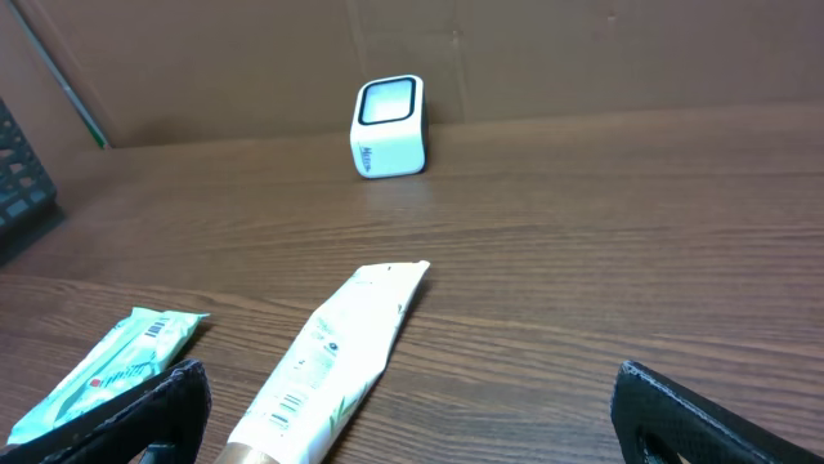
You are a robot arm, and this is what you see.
If a detector's box for the tube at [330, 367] landed squarely on the teal packet at [130, 356], is the box displaced to the right or left of where it belongs? left
Would the teal packet at [130, 356] be cut away before the middle if you cropped the photo bit by bit from its left side? yes
